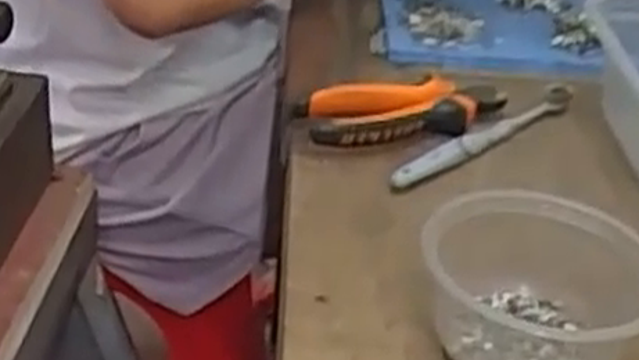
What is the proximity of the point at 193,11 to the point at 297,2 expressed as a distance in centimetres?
13.8

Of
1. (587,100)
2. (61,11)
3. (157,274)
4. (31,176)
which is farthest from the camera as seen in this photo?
(157,274)

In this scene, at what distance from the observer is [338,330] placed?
55.8 cm

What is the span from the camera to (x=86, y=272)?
2.418 feet

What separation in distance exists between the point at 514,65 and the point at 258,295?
0.831 m

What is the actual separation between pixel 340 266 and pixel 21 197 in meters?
0.227

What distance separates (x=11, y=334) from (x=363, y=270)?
0.205 metres

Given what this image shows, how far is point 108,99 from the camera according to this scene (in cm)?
91.2

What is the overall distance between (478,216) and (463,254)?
0.026 meters

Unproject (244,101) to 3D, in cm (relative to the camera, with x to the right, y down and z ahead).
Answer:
(-6.7, -7.1, 96.2)

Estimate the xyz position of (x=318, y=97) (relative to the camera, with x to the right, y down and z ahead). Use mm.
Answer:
(-1, -53, 695)

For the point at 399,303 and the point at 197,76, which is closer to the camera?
the point at 399,303

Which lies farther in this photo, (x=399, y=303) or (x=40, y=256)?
(x=40, y=256)

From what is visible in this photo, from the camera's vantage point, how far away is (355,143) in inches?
27.33

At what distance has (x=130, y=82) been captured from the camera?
0.920 meters

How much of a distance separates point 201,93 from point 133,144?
0.078 metres

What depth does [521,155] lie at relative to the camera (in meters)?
0.717

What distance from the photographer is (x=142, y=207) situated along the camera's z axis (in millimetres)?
951

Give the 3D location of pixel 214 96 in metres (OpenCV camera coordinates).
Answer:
(-0.095, -0.075, 0.960)

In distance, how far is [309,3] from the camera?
0.888 m

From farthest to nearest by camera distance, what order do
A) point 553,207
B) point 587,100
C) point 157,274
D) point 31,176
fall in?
1. point 157,274
2. point 587,100
3. point 31,176
4. point 553,207

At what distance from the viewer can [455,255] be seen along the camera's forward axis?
22.97 inches

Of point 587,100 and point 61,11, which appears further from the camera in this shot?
point 61,11
